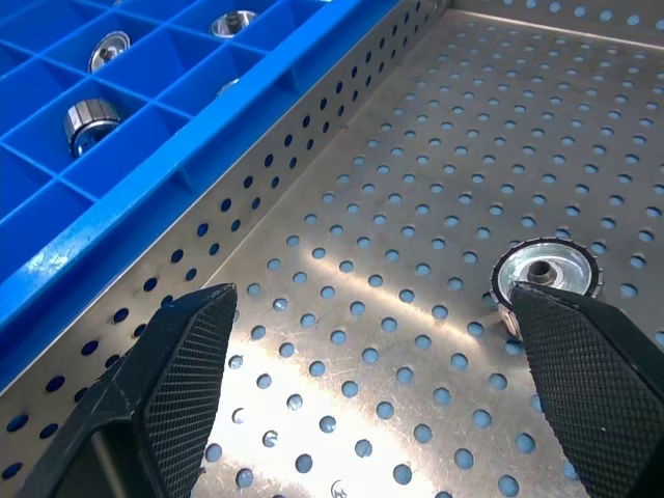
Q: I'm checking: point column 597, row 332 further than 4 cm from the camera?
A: yes
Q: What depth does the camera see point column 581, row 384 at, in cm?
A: 7.5
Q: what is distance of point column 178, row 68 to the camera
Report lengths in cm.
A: 26.3
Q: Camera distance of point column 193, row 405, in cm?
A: 7.3
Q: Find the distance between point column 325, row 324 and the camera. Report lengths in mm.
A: 202
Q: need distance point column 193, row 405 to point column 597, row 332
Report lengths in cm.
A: 7.3
